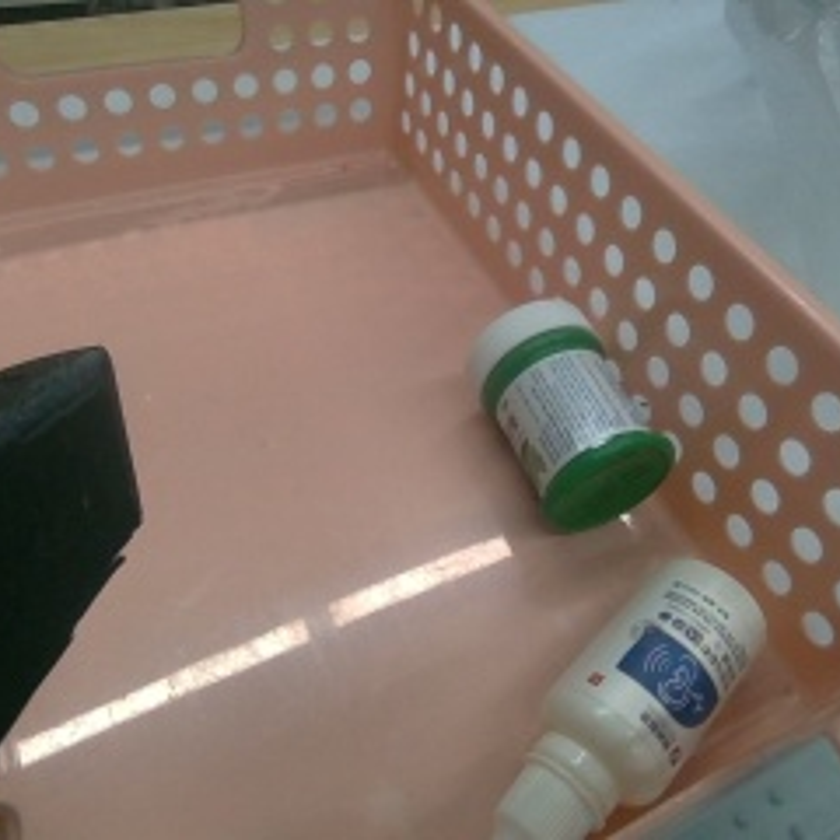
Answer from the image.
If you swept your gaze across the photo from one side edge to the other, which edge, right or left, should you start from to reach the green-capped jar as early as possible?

right

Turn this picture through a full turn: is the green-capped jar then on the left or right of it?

right

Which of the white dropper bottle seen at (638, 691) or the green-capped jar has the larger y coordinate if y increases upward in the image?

the green-capped jar

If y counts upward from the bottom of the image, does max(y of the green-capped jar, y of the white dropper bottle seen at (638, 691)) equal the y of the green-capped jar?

yes

